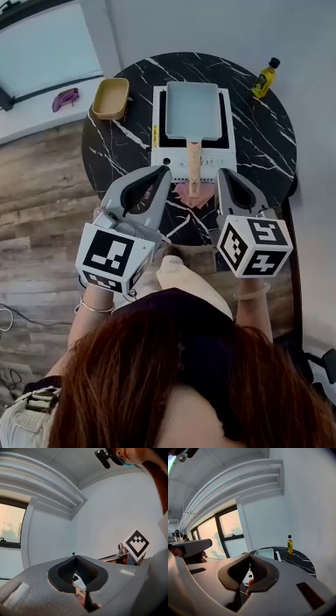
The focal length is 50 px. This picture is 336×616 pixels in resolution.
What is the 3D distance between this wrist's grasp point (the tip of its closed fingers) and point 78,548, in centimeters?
102.7

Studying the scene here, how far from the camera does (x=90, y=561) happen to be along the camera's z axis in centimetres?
8.0

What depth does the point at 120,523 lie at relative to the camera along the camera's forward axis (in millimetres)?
704

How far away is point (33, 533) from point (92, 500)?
4.517ft

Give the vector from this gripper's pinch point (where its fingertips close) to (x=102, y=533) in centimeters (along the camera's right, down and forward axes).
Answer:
(32.8, -2.1, 73.6)

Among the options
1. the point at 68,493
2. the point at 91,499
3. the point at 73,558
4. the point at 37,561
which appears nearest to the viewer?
the point at 73,558

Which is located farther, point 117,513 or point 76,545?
point 76,545

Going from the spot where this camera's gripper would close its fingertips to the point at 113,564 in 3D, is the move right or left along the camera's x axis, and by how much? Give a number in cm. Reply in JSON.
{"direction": "right", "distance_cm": 5.4}

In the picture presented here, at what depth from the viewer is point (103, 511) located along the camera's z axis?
34.66 inches

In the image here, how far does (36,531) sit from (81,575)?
988 millimetres

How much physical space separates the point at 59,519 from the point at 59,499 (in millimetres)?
526

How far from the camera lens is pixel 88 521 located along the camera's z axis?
103.8 centimetres

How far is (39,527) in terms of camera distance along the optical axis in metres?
0.685

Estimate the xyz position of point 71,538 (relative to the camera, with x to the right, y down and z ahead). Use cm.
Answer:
(-32.4, 15.8, 124.1)

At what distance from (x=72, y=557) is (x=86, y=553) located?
946mm

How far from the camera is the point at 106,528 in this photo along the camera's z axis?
817mm

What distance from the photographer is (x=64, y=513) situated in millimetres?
1173

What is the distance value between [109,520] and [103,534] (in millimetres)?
256

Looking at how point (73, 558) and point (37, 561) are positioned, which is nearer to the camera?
point (73, 558)

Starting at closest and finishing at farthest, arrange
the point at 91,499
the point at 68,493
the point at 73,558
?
the point at 73,558 → the point at 68,493 → the point at 91,499

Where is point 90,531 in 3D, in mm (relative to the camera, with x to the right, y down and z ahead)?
(121, -10, 986)

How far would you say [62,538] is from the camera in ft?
3.582

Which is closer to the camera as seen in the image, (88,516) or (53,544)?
(53,544)

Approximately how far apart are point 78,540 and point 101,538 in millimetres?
517

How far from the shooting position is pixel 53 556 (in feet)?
2.769

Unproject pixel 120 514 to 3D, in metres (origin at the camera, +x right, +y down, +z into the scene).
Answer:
(0.601, -0.282, 0.712)

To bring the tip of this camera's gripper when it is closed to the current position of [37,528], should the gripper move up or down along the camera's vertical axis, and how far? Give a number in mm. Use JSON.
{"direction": "up", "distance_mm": 119}
